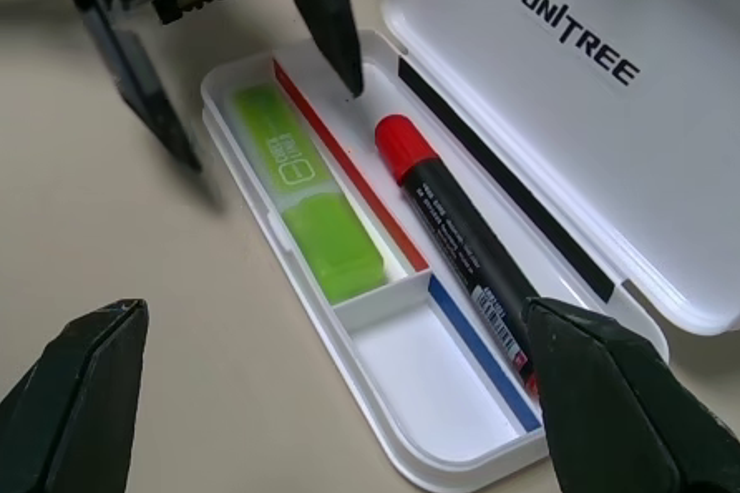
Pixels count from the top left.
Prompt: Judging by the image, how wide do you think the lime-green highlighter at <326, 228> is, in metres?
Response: 0.023

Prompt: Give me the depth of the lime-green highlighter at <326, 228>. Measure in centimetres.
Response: 21.9

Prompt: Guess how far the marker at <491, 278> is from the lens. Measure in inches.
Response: 7.8

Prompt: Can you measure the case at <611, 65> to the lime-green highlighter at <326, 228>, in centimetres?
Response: 9.8

